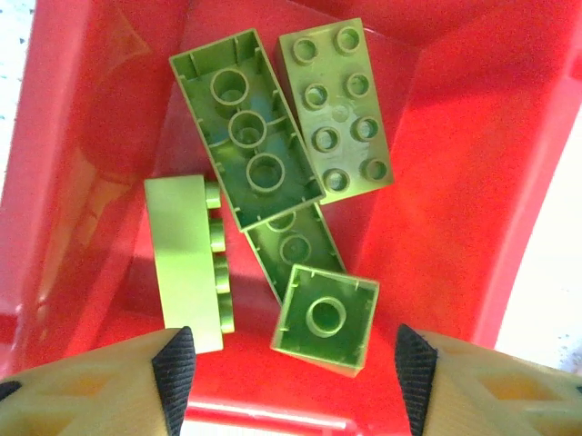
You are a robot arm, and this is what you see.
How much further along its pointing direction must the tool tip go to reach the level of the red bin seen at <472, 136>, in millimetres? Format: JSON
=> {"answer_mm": 47}
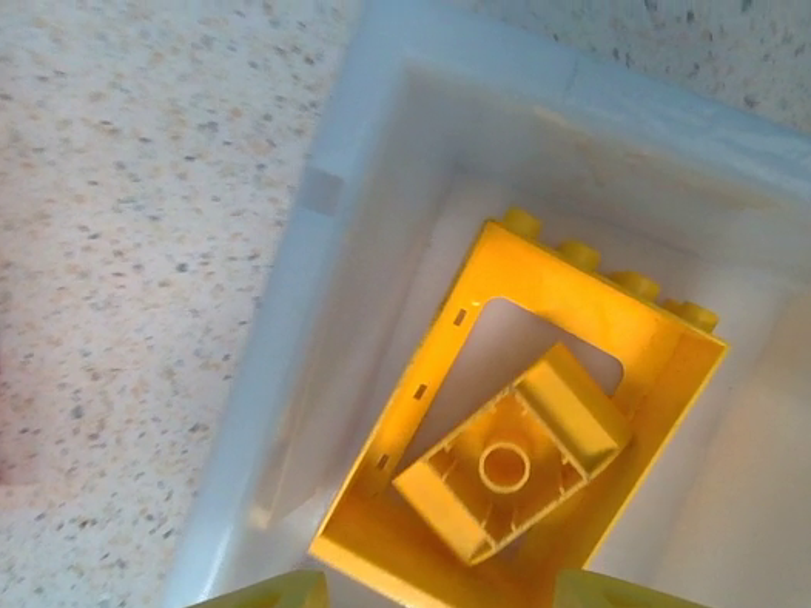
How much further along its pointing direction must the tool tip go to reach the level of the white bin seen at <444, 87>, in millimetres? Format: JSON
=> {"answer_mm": 44}
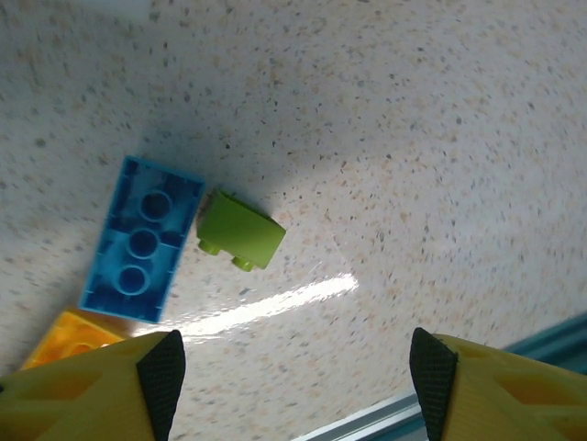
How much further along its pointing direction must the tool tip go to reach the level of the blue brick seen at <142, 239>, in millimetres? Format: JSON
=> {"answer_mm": 57}
